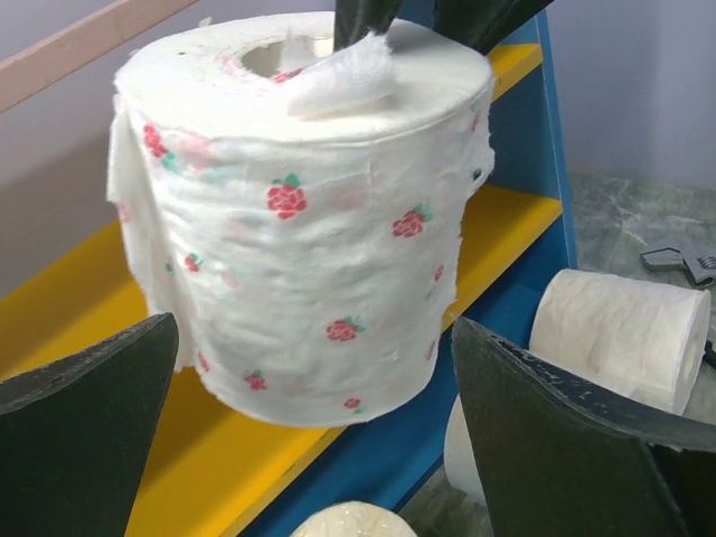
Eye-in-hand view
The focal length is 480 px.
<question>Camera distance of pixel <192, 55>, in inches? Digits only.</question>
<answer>5.6</answer>
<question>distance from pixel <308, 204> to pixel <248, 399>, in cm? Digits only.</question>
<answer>8.8</answer>
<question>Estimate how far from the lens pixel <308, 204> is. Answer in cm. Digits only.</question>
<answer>11.3</answer>
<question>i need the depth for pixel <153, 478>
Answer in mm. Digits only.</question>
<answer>343</answer>
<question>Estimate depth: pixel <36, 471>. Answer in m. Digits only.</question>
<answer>0.076</answer>
